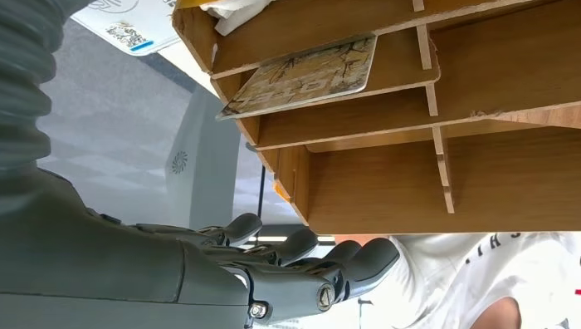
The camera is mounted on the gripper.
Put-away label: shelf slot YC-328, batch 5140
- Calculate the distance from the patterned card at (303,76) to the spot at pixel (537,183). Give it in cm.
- 14.9 cm
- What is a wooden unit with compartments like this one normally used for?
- It is normally used to store and sort items in separate sections.
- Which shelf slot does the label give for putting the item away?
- Shelf slot YC-328
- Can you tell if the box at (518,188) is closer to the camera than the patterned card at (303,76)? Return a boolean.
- false
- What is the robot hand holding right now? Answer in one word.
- Nothing
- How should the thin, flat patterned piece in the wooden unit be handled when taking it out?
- Grip it gently by its edges and slide it straight out without bending it.
